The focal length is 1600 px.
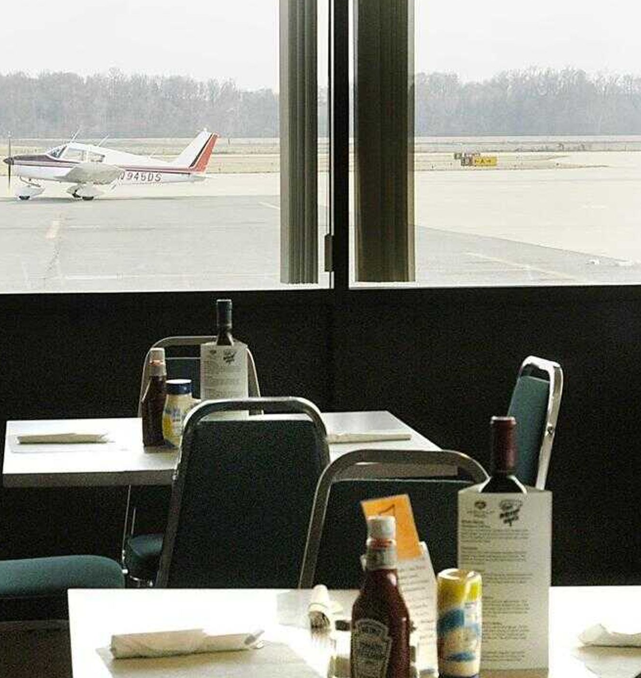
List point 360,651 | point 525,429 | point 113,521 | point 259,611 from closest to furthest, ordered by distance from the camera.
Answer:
point 360,651
point 259,611
point 525,429
point 113,521

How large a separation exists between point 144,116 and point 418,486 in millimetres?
3019

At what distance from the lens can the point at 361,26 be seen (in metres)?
5.41

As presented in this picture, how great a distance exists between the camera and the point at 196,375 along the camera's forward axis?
482 centimetres

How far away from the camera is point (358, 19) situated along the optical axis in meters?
5.41

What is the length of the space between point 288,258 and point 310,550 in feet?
9.34

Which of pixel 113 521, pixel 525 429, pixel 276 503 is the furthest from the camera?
pixel 113 521

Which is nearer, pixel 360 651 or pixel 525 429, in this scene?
pixel 360 651

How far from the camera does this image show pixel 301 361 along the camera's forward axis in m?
5.41

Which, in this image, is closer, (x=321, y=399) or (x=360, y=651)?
(x=360, y=651)

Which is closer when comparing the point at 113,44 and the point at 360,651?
the point at 360,651

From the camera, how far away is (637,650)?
2113 millimetres

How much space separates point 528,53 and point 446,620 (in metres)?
3.91

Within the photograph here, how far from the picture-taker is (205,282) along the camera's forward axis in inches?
213

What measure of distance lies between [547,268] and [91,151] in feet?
5.28

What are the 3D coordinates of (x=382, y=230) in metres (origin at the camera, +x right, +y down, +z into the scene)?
(0.21, -0.37, 5.44)

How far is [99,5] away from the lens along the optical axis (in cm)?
536

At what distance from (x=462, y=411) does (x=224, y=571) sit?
7.24 feet

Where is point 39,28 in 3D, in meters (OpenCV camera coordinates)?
(-0.94, -1.03, 5.35)

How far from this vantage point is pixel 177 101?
544 centimetres

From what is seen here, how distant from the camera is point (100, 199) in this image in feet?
17.8

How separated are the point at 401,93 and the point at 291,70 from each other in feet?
1.25

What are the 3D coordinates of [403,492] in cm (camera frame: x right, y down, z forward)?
(14, 26, 267)
